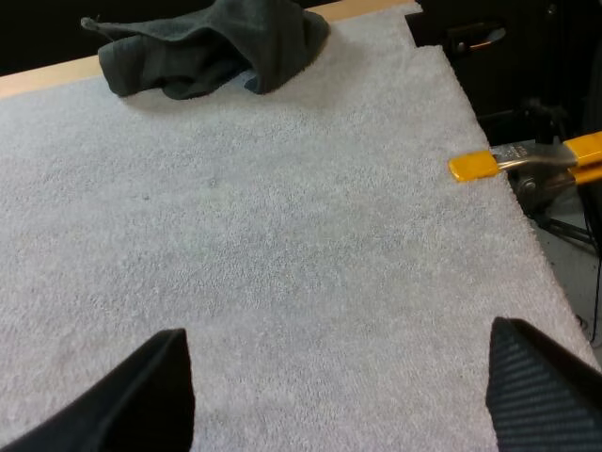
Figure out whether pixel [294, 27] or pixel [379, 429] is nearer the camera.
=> pixel [379, 429]
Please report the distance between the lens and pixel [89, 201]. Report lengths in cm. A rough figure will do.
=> 53
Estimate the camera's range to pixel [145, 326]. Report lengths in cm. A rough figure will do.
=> 42
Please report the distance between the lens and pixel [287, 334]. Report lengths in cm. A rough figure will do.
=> 39
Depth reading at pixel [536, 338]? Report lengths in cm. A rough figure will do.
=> 10
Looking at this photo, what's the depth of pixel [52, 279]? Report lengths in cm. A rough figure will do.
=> 47
